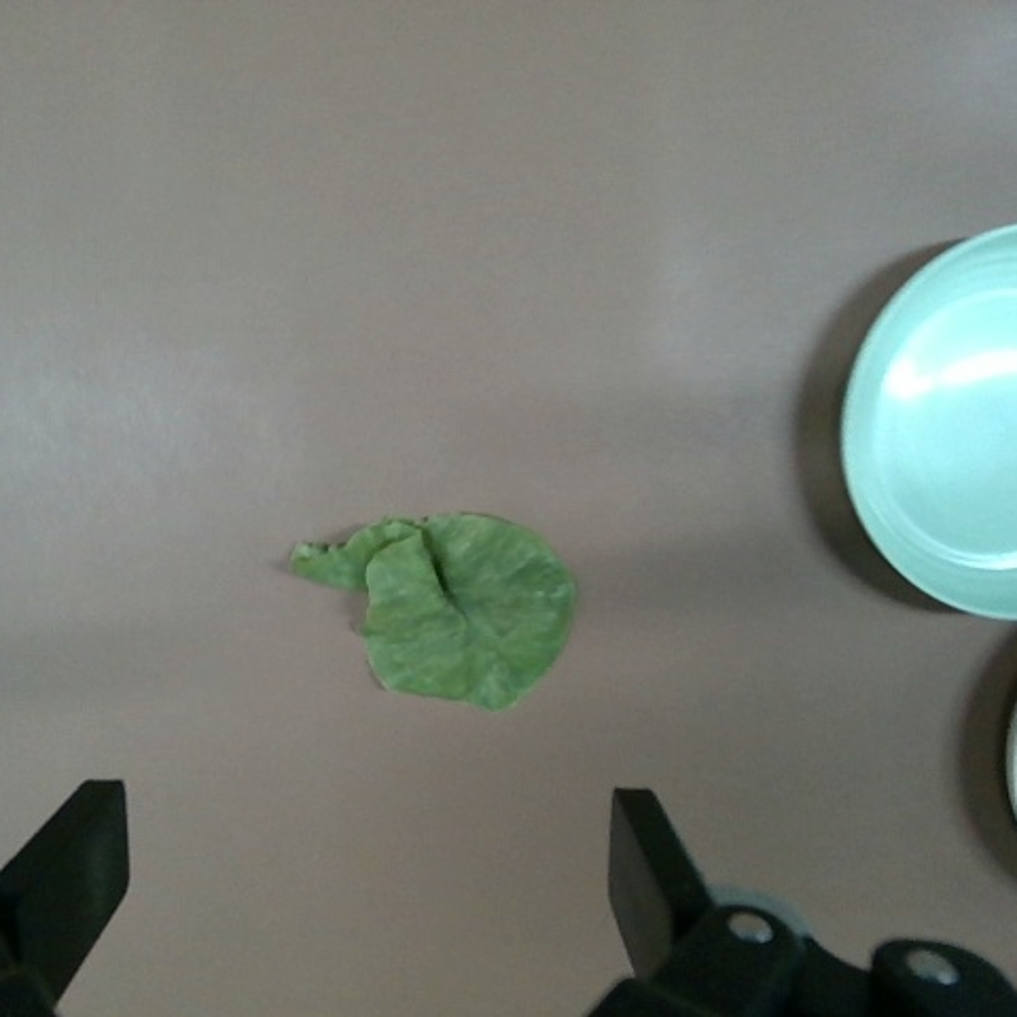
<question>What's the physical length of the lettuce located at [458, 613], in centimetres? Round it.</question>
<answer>~14 centimetres</answer>
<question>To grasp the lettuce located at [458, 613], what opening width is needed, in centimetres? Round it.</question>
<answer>~10 centimetres</answer>
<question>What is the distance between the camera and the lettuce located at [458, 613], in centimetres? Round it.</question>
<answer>~43 centimetres</answer>
